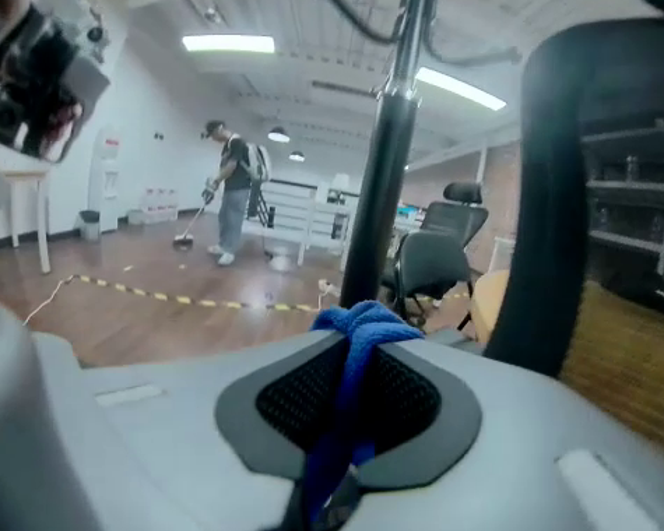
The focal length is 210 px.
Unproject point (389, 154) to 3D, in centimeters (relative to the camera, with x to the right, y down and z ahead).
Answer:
(6.5, -12.8, 21.6)

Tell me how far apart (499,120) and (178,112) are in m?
5.655

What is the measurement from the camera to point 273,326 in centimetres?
145.1

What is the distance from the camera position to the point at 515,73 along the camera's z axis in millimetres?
1365

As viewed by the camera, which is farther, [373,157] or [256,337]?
[256,337]

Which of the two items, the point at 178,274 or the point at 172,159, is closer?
the point at 178,274

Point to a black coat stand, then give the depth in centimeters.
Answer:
(387,154), 21.6 centimeters

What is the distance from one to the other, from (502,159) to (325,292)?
12.152 ft

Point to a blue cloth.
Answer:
(359, 324)

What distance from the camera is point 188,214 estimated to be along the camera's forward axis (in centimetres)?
408.8

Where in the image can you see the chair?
[562,182]

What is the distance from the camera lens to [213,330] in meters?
1.255

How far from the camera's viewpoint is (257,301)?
1.709 meters

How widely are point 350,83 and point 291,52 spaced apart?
1.118 meters

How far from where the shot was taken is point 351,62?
7.738ft

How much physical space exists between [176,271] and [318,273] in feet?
4.934

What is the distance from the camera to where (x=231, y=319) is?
141.0 centimetres

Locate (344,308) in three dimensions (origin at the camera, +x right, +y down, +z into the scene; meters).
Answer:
(0.016, 0.058, 0.288)

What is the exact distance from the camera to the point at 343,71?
102.04 inches

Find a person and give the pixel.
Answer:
(234,196)

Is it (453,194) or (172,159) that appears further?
(172,159)
